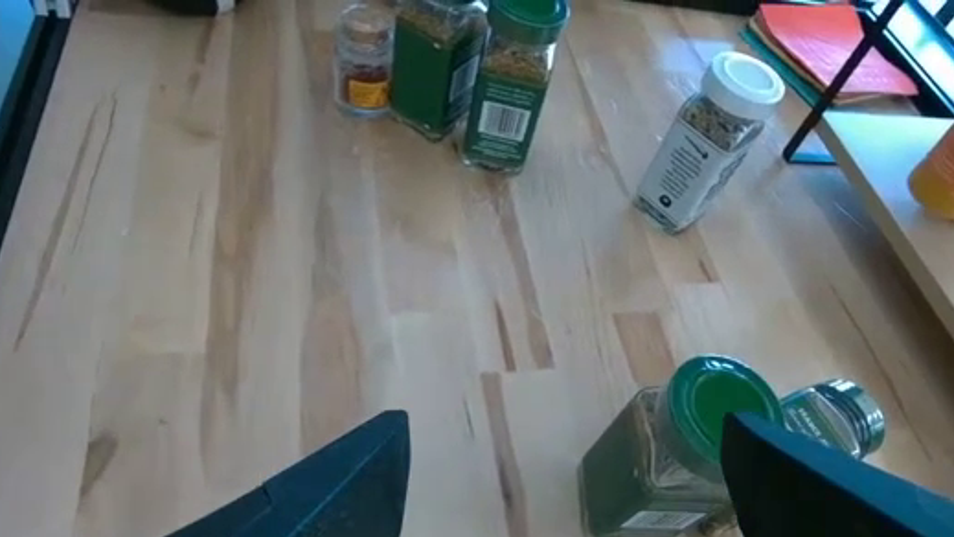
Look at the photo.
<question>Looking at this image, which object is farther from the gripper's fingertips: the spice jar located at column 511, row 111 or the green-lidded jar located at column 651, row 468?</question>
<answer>spice jar</answer>
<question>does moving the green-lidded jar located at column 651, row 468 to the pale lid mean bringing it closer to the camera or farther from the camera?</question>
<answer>farther</answer>
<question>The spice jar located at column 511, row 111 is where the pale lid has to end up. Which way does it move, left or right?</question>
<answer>left</answer>
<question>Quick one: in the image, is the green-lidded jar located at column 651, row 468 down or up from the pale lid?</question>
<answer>down</answer>
